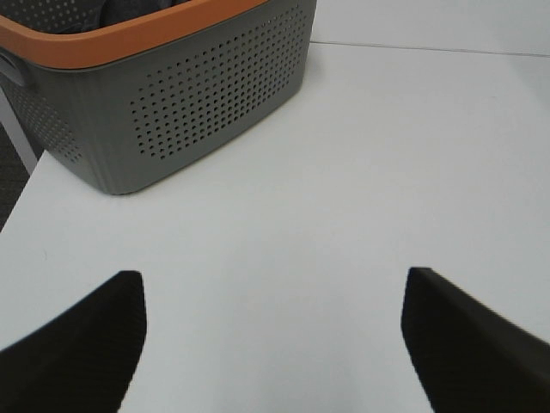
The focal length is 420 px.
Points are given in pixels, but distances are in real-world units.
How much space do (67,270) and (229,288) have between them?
153 mm

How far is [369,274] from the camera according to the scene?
0.416 meters

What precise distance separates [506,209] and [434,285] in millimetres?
438

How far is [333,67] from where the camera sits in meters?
0.661

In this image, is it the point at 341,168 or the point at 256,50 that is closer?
the point at 256,50

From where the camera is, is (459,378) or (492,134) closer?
(459,378)

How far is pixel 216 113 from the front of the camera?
0.472m

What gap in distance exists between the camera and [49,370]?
7.2 cm

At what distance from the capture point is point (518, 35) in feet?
2.487

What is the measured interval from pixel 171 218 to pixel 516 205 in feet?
1.271

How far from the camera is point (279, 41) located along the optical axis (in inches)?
19.40

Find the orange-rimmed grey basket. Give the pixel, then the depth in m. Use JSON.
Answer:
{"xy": [216, 95], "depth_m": 0.456}

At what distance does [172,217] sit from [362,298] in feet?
0.692

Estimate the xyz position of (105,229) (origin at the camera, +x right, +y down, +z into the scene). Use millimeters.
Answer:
(-172, 43, 437)

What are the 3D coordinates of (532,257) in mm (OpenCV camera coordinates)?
(266, 72, 440)

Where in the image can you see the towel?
[138, 9]

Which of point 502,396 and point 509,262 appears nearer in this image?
point 502,396

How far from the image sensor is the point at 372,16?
774 mm

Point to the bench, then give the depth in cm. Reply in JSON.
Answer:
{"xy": [344, 172], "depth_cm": 50.9}

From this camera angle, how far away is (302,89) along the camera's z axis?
0.618 meters
